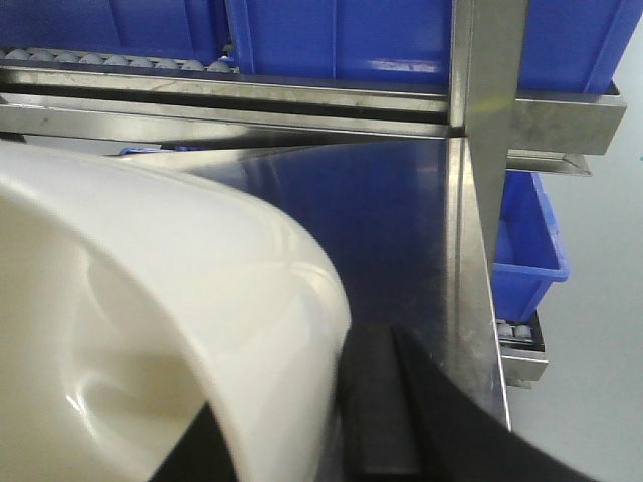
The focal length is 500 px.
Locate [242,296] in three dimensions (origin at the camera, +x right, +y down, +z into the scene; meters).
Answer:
(-0.014, 0.013, 0.087)

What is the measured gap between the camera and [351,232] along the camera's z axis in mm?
424

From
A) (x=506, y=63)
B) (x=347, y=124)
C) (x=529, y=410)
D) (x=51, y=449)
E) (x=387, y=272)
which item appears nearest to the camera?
(x=51, y=449)

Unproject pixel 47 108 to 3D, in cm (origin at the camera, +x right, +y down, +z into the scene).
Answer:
(-31.3, -12.9, 57.8)

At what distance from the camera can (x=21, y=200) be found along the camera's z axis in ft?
0.249

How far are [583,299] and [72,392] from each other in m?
1.340

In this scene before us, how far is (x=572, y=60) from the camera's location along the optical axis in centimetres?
54.1

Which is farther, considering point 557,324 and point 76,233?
point 557,324

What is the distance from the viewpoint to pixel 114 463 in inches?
6.07

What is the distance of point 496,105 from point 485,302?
23.0cm

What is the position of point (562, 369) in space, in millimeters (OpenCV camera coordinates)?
(538, 330, 1143)

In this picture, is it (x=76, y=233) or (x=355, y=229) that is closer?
(x=76, y=233)

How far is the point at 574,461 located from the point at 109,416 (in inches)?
43.45

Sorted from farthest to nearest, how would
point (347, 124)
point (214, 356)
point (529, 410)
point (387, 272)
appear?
point (529, 410)
point (347, 124)
point (387, 272)
point (214, 356)

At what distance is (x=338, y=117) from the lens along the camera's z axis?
572 mm

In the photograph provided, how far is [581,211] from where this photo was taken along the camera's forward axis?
1.499 meters

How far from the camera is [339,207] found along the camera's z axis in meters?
0.457

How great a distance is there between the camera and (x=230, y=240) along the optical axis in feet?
0.321

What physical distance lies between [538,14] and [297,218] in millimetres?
322

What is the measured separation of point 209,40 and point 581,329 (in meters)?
1.069

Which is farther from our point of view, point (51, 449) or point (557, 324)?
point (557, 324)

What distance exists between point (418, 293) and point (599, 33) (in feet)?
1.158

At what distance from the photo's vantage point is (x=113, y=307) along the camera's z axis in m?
0.161
